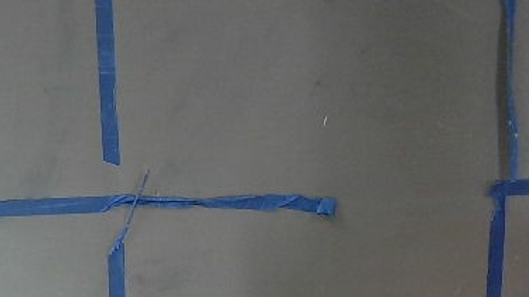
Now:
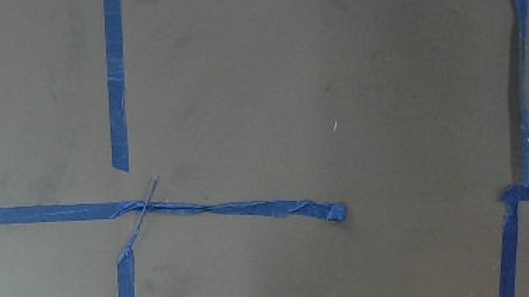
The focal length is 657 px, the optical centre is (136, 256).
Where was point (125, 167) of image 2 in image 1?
[116, 161]
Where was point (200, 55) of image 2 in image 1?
[190, 49]
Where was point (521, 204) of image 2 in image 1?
[508, 199]
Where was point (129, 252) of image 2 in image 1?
[120, 245]
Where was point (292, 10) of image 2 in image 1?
[282, 5]
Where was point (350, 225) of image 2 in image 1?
[339, 219]
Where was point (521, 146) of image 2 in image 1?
[508, 141]
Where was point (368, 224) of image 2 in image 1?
[357, 218]
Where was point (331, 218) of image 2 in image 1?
[321, 212]
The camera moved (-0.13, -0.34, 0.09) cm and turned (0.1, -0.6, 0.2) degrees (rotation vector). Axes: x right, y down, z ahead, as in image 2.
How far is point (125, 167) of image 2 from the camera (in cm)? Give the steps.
Match in image 1: (116, 161)
Lens distortion: small
Corrected for the turn = (116, 161) rotated by (-0.1, 0.6, -0.2) degrees = (123, 162)
Shift in y = 162 − 167 = -5 px, too small to triangulate
Estimated depth ≈ 38.8 cm
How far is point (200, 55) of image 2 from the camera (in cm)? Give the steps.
Match in image 1: (190, 49)
Lens distortion: small
Corrected for the turn = (190, 49) rotated by (-0.1, 0.6, -0.2) degrees = (196, 50)
Shift in y = 50 − 55 = -5 px, too small to triangulate
Estimated depth ≈ 37.9 cm
